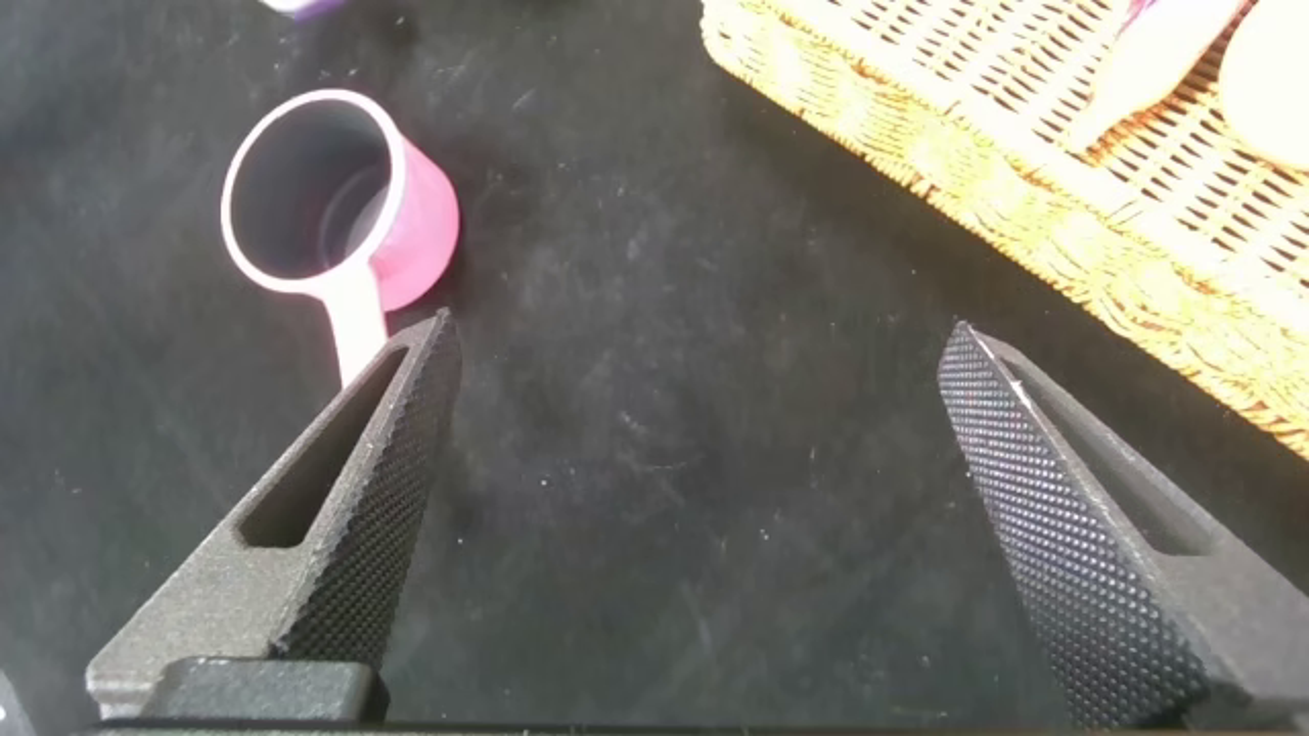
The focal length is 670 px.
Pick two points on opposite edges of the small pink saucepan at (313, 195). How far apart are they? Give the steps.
Physical size ≈ 9.7 cm
Edge pixels: (252, 131), (414, 299)
Size in pixels = √((414 - 252)² + (299 - 131)²) = 233 px
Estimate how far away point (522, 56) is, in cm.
32.2
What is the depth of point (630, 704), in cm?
25.5
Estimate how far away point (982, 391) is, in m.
0.107
